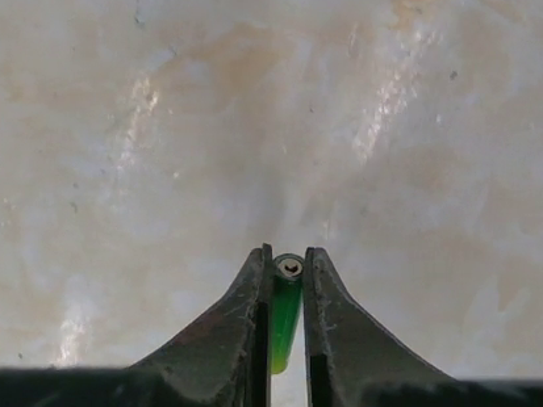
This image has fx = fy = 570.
1. Depth of the surface at (x=337, y=88) from the viewer (centimeters)? Just the number.
15.8
2. depth of the surface at (x=320, y=38)
Measure in centimeters. Just the number.
15.2
3. Check: the surface at (x=232, y=302) nearer than 5 cm to camera?
no
4. distance from camera to the surface at (x=420, y=167) (centimeters)? Just the number.
17.0
5. I'd like the distance from the camera to the surface at (x=82, y=24). Measure in centimeters. Just the number.
14.9
6. What is the distance between the camera and the surface at (x=23, y=277) (centimeters)? Just the number.
18.0
7. Next, the distance between the surface at (x=420, y=167) and the surface at (x=82, y=24). Measure in centimeters. Just the number.
10.3
8. Give me the depth of the surface at (x=109, y=342). Measure in centimeters. Just the number.
19.2
